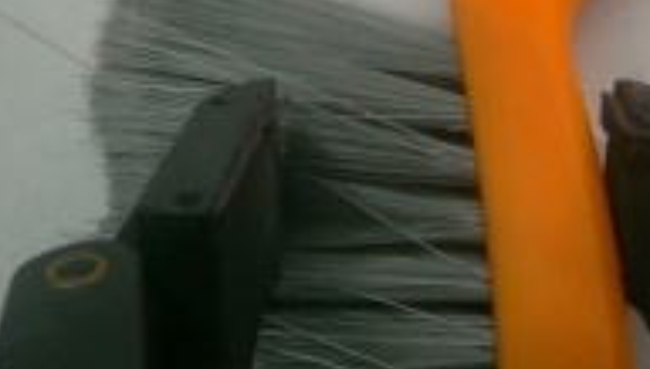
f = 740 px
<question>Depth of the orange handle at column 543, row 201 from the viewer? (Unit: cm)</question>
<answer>It's roughly 8.8 cm from the lens.</answer>
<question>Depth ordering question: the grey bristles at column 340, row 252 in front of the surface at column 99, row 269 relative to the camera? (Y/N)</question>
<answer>N</answer>
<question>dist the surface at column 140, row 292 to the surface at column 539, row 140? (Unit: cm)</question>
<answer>My estimate is 5.0 cm.</answer>
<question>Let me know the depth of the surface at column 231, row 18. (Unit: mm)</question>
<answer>Depth: 131 mm.</answer>
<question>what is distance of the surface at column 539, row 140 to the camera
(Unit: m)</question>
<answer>I'd estimate 0.089 m.</answer>
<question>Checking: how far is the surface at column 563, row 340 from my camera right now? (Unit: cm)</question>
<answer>8.5 cm from the camera.</answer>
